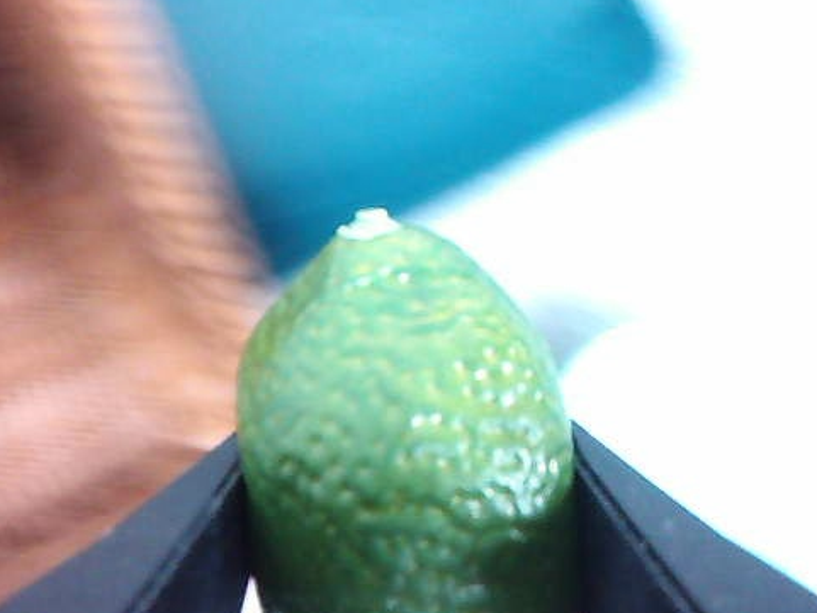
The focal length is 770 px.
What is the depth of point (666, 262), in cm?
37.3
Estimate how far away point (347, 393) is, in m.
0.092
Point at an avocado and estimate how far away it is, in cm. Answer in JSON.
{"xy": [410, 445], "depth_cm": 8.9}
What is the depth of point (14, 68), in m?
0.290
